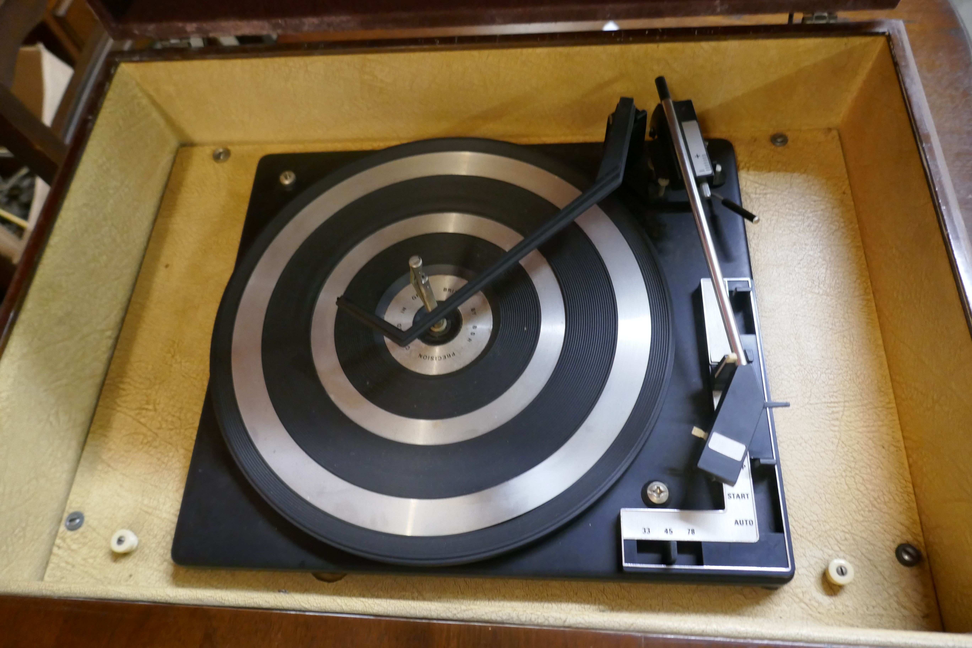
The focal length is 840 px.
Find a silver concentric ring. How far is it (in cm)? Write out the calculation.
Pixel: (488, 498)
Opposite edges: (243, 423), (645, 303)
Size in pixels = sqrt((645 - 243)**2 + (423 - 303)**2) = 420 px
True size ~ 24.3 cm
Distance = focal length * true size / size in pixels = 840 * 24.3 / 420 = 48.6 cm
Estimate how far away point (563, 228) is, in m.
0.523
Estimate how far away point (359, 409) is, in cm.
49.1
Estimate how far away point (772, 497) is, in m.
0.459
